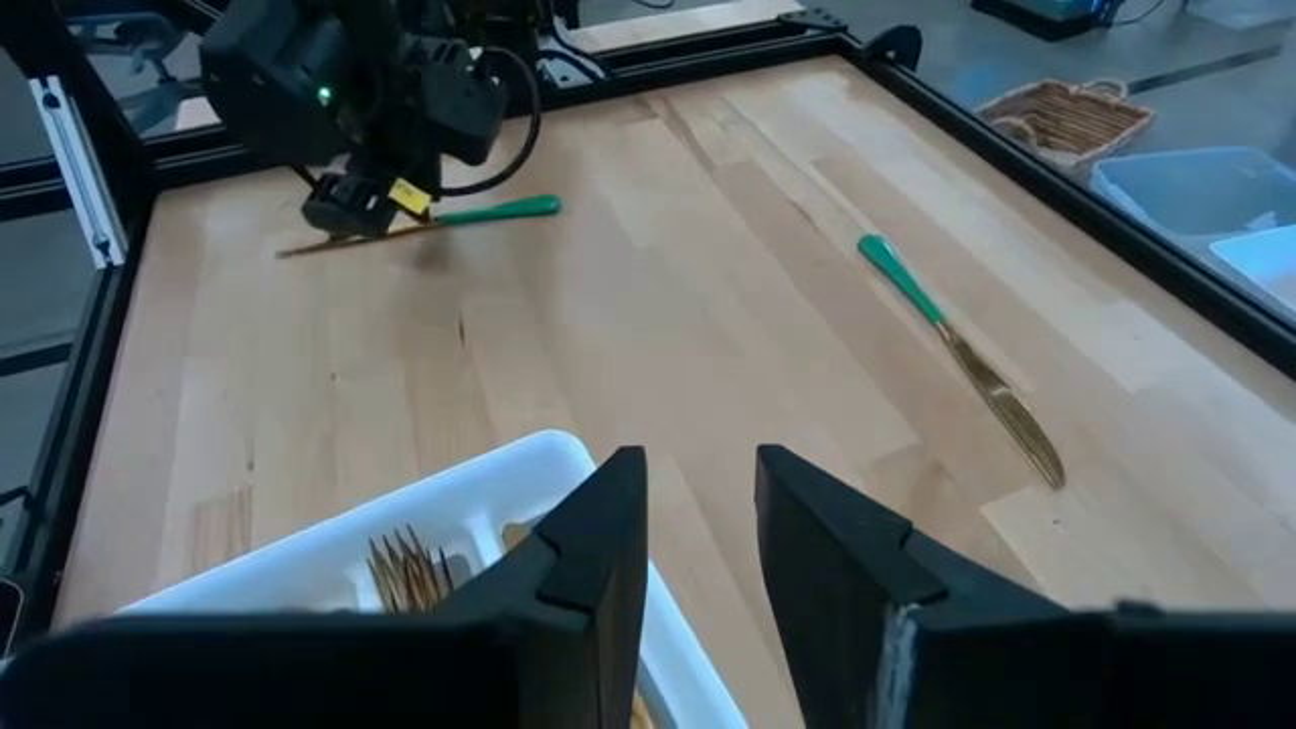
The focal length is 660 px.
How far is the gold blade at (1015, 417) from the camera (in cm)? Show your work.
Physical span ≈ 12.6 cm
Edges: (944, 325), (1064, 480)
Span in the image = √((1064 - 944)² + (480 - 325)²) = 196 px
Depth = focal length × physical span / span in the image = 660 × 12.6 / 196 = 42.4 cm
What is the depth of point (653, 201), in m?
0.568
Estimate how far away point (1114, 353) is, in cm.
43.2
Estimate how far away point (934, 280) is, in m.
0.486
